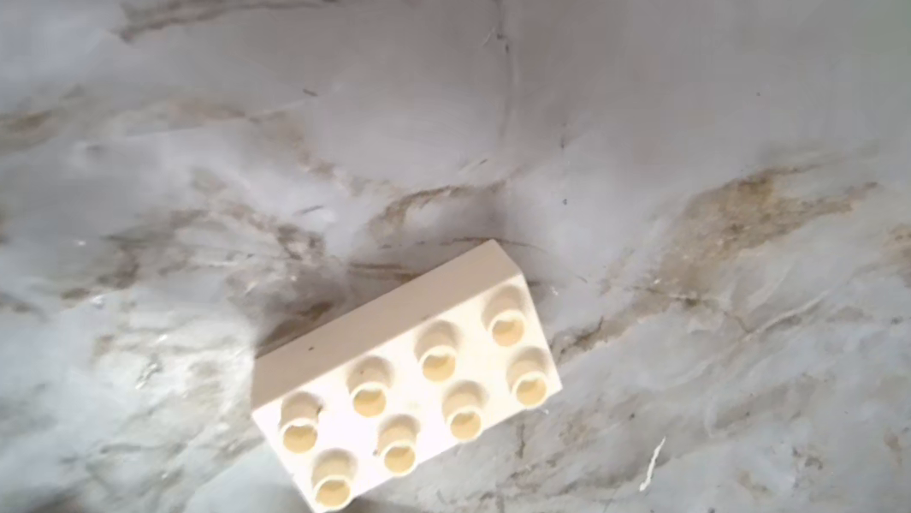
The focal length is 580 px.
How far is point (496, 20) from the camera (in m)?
0.123
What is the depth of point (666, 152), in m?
0.141
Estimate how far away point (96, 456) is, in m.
0.138
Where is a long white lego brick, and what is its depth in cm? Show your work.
Pixel: (393, 385)
Edges: (272, 446), (535, 312)
Apparent size = sqrt((535 - 272)^2 + (446 - 312)^2) = 295 px
Real size: about 6.0 cm
Distance = focal length * real size / apparent size = 580 * 6.0 / 295 = 11.8 cm
